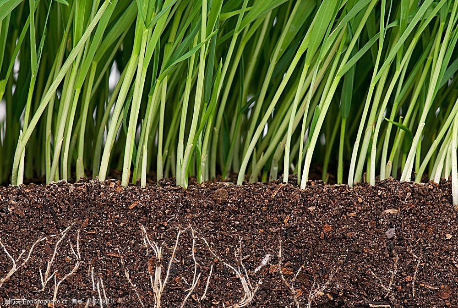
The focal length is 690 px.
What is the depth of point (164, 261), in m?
0.235
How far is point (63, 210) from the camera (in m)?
0.232
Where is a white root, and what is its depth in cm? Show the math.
Location: (51, 261)
Edge pixels: (40, 290), (72, 223)
Size in the image = √((72 - 40)² + (290 - 223)²) = 74 px
Actual size ≈ 2.5 cm
Distance from the camera = focal length × actual size / size in the image = 690 × 2.5 / 74 = 23.3 cm
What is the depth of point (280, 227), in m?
0.236
